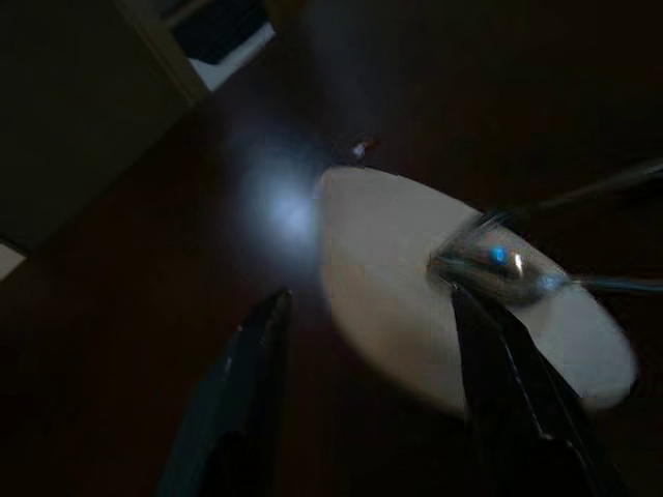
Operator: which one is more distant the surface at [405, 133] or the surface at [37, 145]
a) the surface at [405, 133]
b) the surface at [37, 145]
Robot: b)
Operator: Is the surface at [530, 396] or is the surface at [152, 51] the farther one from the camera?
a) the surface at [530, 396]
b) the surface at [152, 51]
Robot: b)
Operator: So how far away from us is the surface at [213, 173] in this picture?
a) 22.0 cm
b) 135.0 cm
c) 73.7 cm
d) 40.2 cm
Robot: d)
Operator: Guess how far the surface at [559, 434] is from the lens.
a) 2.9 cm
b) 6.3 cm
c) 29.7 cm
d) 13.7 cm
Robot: b)
